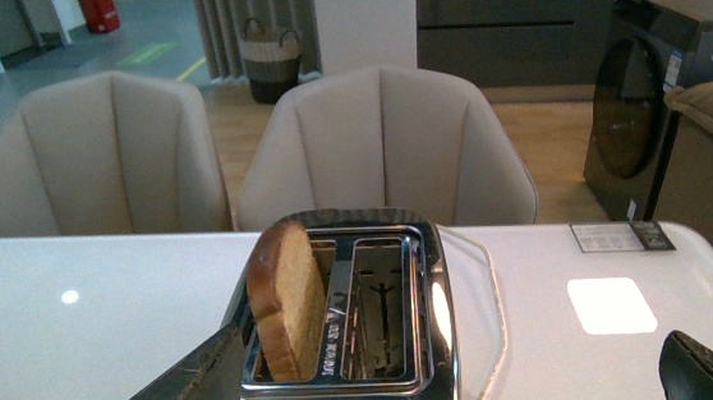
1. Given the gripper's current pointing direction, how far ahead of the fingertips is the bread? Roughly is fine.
18 centimeters.
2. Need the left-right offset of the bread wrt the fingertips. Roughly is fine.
Left: 8 centimeters.
